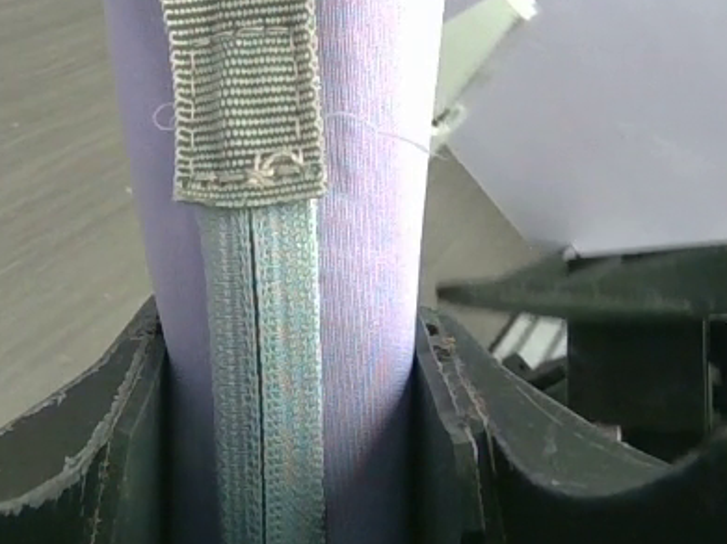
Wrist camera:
Operator: Identify whichever of point (261, 4) and point (478, 17) lies farther from the camera.
Robot: point (478, 17)
Operator: Where along the depth axis is point (488, 84), counting from the camera?
Robot: 33.6 in
Operator: Point (144, 485) closer than 3 in to the lens?
Robot: no
Operator: From the camera, how far is point (270, 394)?
Robot: 4.0 in
